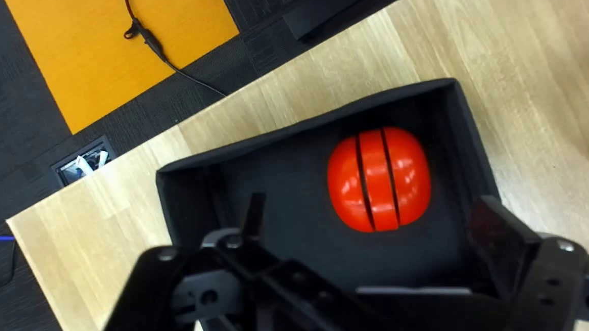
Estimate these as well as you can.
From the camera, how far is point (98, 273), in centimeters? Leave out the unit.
30.6

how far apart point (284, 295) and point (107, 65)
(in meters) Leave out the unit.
1.171

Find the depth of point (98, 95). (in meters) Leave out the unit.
1.100

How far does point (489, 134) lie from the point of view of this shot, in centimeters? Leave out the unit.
22.8

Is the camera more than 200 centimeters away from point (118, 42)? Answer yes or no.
No.

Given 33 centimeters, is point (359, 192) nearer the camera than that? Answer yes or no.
Yes.

